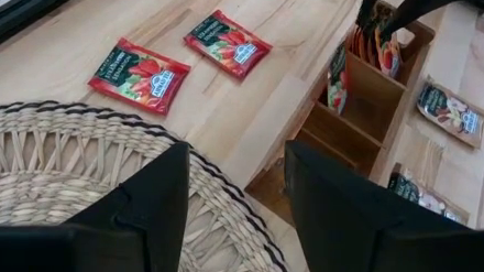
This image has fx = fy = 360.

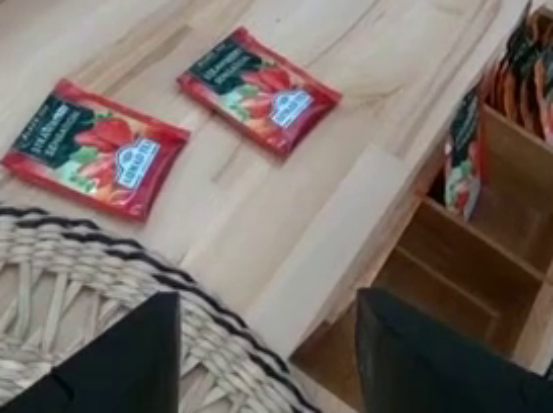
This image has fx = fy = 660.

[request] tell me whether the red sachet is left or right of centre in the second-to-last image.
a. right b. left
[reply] b. left
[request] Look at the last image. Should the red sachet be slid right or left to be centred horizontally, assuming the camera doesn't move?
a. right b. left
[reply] a. right
